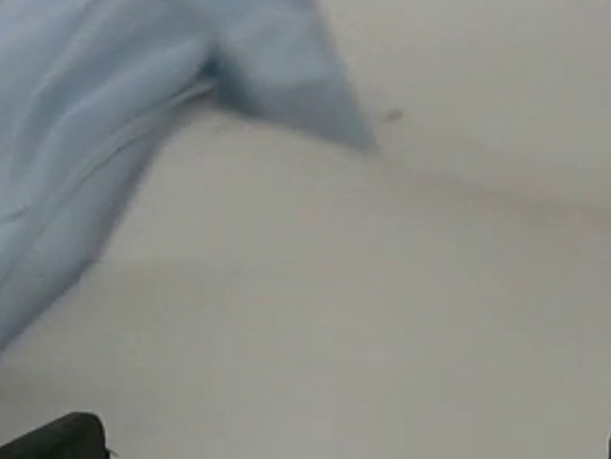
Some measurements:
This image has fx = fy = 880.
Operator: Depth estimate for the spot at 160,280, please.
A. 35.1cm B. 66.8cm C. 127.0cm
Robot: A.
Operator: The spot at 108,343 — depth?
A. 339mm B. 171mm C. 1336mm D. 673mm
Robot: A.
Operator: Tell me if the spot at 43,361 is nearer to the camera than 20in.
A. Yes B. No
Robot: A.
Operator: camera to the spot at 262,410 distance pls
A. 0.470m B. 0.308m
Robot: B.
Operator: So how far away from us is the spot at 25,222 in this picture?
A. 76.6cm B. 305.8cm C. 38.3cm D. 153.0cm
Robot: C.
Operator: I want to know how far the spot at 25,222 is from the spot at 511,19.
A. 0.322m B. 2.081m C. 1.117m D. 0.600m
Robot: A.
